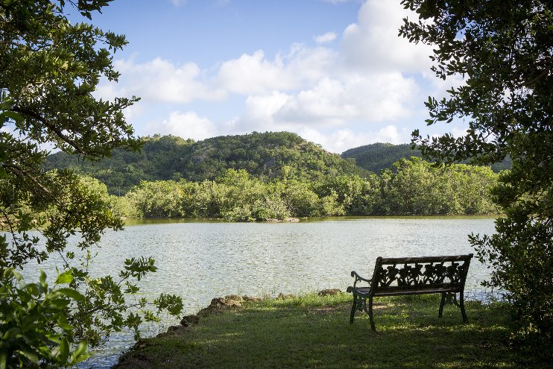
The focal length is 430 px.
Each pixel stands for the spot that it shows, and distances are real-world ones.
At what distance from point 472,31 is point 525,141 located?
4.69 ft

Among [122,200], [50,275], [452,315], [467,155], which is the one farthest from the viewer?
[122,200]

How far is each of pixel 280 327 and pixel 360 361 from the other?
234 cm

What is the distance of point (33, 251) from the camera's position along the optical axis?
16.0 ft

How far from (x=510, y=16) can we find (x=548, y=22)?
488 millimetres

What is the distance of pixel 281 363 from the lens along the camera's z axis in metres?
5.44

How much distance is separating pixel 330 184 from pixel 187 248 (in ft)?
181

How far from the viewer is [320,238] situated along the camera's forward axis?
3029cm

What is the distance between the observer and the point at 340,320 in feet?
25.2

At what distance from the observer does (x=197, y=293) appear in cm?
1290

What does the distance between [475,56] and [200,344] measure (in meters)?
5.35

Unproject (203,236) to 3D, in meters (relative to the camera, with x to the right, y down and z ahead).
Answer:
(-5.72, 4.07, 33.61)

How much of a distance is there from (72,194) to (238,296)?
256 inches

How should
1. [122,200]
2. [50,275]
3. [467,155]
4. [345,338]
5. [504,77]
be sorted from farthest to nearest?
[122,200], [50,275], [345,338], [467,155], [504,77]

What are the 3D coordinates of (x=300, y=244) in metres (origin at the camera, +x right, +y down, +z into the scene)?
(1.49, 3.73, 26.78)

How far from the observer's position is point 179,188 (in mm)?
77456

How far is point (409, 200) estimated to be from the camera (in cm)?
7119

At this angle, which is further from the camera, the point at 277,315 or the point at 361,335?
the point at 277,315

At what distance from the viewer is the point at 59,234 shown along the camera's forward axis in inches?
208

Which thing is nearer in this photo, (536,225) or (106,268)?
(536,225)

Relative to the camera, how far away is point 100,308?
488 cm

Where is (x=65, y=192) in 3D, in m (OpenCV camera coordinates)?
(-2.56, 0.10, 5.21)
